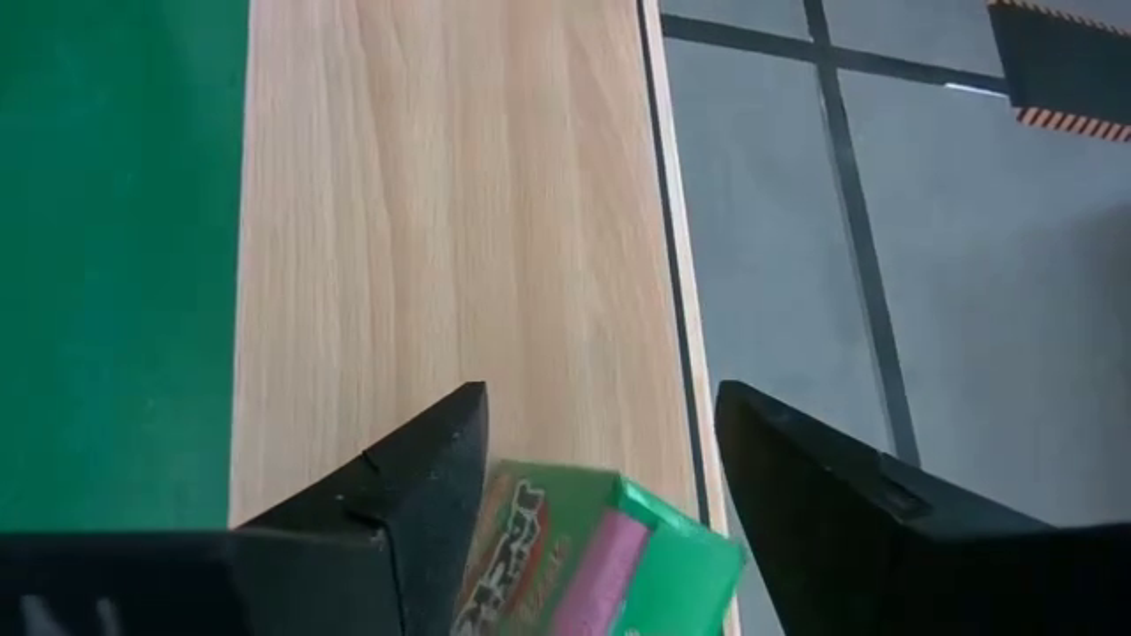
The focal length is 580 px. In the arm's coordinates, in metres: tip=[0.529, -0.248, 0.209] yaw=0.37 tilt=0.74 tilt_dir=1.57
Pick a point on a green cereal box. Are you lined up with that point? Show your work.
Green cereal box: at (592, 548)
Going straight down, the gripper lands at: (479, 462)
Gap right in the picture ~ 0.007 m
Gap up in the picture ~ -0.025 m
Picture right, in the arm's axes = (cos(yaw), sin(yaw)) = (cos(0.37), sin(0.37)) = (0.932, 0.362)
Picture up, in the arm's axes = (-sin(yaw), cos(yaw)) = (-0.362, 0.932)
Move = gap right * picture right + gap up * picture up = 0.007 * (0.932, 0.362) + (-0.025) * (-0.362, 0.932) = (0.016, -0.021) m
Target = tip + move = (0.529, -0.248) + (0.016, -0.021) = (0.545, -0.269) m
Length of the move = sqrt(0.016**2 + (-0.021)**2) = 0.026 m
Lined up (within 0.02 m)? 0.026 >= 0.02, so no
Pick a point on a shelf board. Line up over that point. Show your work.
Shelf board: at (458, 230)
Going straight down, the gripper lands at: (479, 462)
Gap right in the picture ~ -0.016 m
Gap up in the picture ~ 0.099 m
Picture right, in the arm's axes = (cos(yaw), sin(yaw)) = (cos(0.37), sin(0.37)) = (0.932, 0.362)
Picture up, in the arm's axes = (-sin(yaw), cos(yaw)) = (-0.362, 0.932)
Move = gap right * picture right + gap up * picture up = -0.016 * (0.932, 0.362) + 0.099 * (-0.362, 0.932) = (-0.051, 0.086) m
Target = tip + move = (0.529, -0.248) + (-0.051, 0.086) = (0.478, -0.162) m
Length of the move = sqrt((-0.051)**2 + 0.086**2) = 0.100 m
Lined up already (within 0.02 m)? 0.100 >= 0.02, so no
